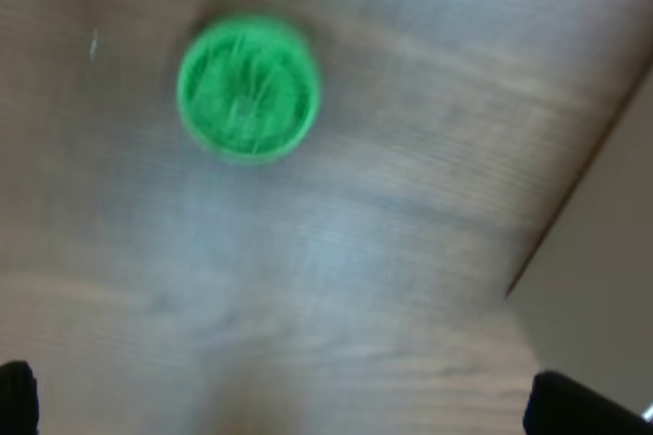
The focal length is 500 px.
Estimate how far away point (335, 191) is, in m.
0.224
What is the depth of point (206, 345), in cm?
27.9
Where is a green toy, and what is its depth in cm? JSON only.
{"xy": [249, 82], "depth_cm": 17.5}
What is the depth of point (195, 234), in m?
0.239
